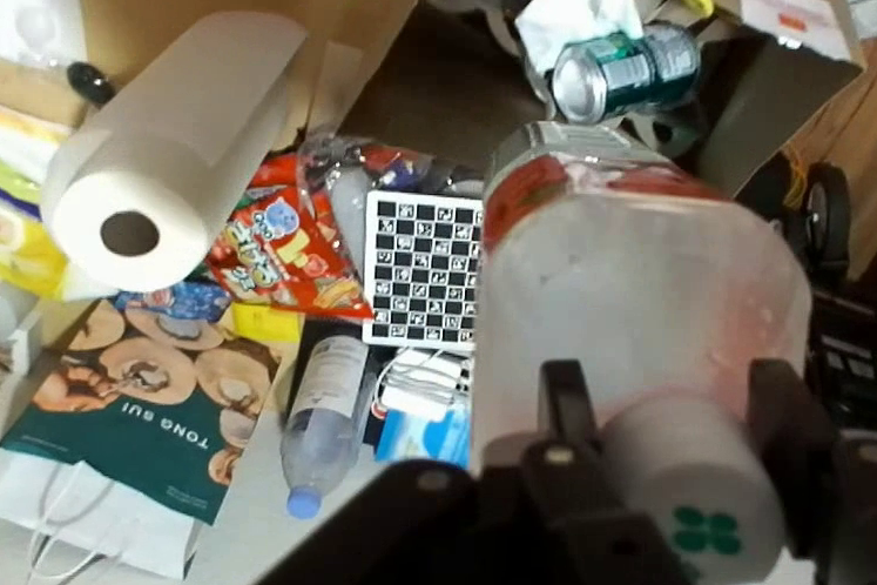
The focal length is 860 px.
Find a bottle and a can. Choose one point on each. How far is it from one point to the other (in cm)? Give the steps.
Bottle: at (331, 404), depth ≈ 90.5 cm
Can: at (623, 75), depth ≈ 60.5 cm
Offset in the image plane ≈ 37.0 cm
Depth offset = 90.5 − 60.5 = 30.0 cm
Total distance = √(offset in the image plane² + depth offset²) = √(37.0² + 30.0²) = 47.6 cm
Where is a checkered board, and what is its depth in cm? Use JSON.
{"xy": [420, 260], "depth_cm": 91.8}
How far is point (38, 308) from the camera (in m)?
0.985
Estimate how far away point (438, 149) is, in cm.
53.7
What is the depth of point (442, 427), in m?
1.039
